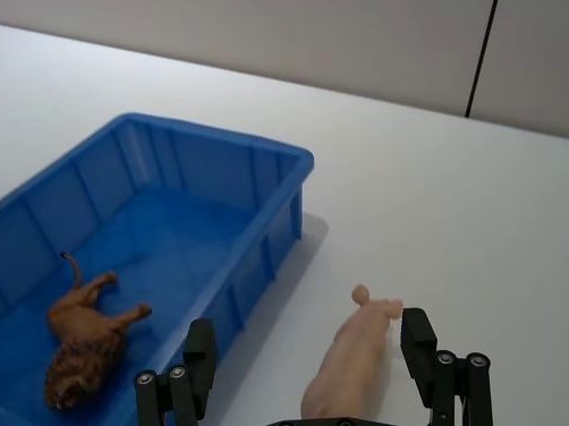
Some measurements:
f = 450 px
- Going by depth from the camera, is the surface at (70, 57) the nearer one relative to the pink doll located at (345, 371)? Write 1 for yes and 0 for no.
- 0
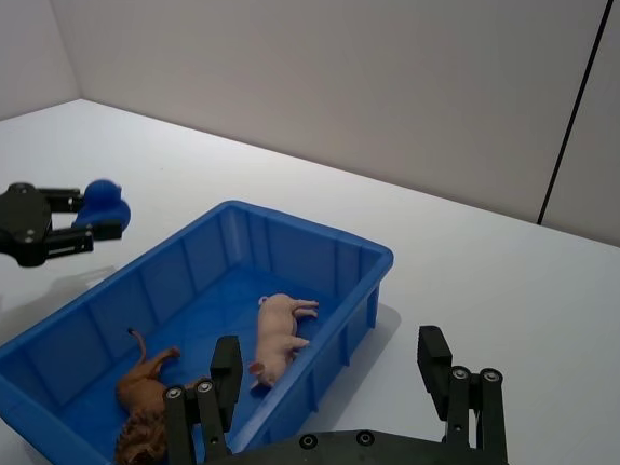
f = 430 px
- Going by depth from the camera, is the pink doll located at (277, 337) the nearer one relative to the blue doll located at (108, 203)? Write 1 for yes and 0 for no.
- 1
